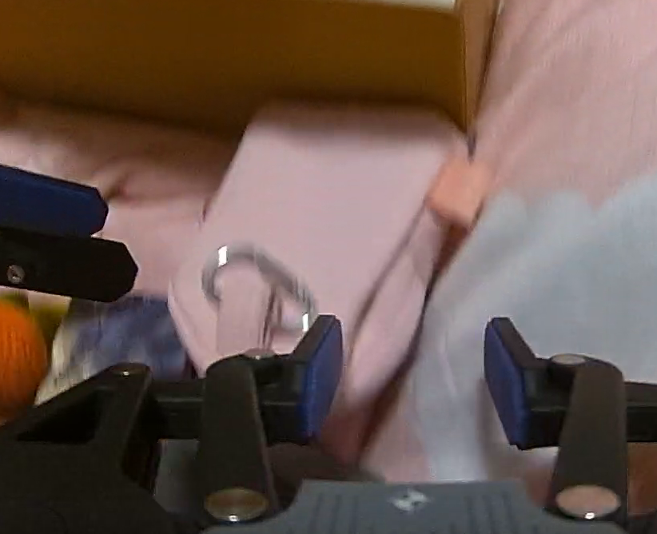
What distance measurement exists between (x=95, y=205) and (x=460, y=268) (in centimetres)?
12.6

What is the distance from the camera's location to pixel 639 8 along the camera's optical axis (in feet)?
0.584

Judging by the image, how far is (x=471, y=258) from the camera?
0.633 feet

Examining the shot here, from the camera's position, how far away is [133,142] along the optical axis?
29.4cm

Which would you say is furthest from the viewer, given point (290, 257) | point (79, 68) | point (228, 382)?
point (79, 68)

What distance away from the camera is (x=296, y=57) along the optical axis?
20.7 cm

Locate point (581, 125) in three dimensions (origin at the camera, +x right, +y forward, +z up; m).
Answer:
(0.080, 0.174, 0.044)

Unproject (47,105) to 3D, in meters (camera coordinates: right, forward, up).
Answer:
(-0.167, 0.312, 0.088)

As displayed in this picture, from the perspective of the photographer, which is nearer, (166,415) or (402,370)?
(166,415)

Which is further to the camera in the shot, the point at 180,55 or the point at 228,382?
the point at 180,55

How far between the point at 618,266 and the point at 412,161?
0.266 feet

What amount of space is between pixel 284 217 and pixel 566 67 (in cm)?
11.3

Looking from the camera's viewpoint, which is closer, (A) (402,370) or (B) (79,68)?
(A) (402,370)

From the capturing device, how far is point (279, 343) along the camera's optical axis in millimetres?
178

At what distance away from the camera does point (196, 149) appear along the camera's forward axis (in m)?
0.285

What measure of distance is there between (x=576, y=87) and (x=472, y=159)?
4.6cm

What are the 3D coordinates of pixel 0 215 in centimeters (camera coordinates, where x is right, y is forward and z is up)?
(-10.6, 17.0, 1.3)

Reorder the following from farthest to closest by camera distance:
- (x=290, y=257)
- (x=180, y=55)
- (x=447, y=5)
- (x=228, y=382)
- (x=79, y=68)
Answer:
1. (x=79, y=68)
2. (x=180, y=55)
3. (x=290, y=257)
4. (x=447, y=5)
5. (x=228, y=382)

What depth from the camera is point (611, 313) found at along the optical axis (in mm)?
149

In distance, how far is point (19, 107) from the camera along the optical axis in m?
0.321

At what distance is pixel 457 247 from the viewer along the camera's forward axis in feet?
0.659

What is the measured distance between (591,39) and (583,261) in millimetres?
89

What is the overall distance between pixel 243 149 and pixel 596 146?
0.127m
